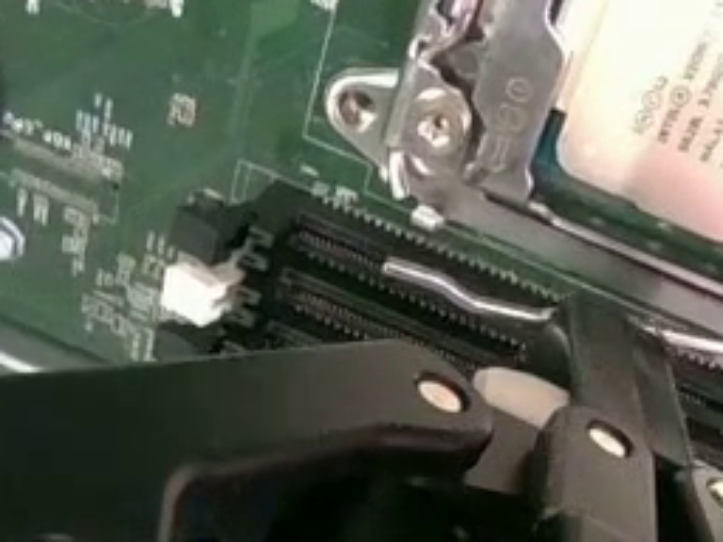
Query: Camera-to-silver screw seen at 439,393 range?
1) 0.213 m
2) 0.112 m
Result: 2
